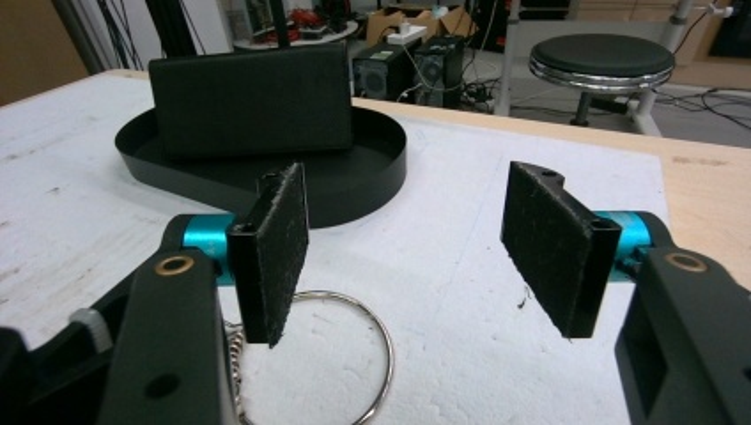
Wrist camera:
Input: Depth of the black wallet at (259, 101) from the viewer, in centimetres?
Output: 36 centimetres, roughly.
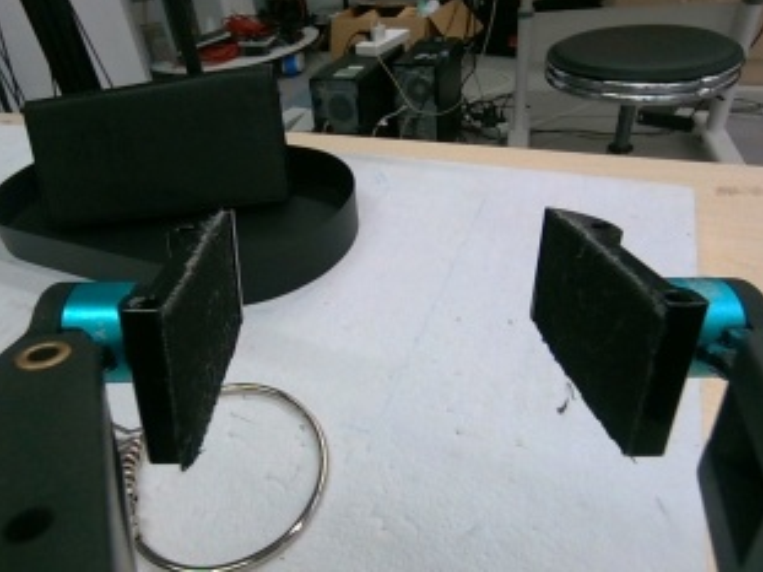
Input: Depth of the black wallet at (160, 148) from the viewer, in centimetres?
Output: 38 centimetres, roughly.
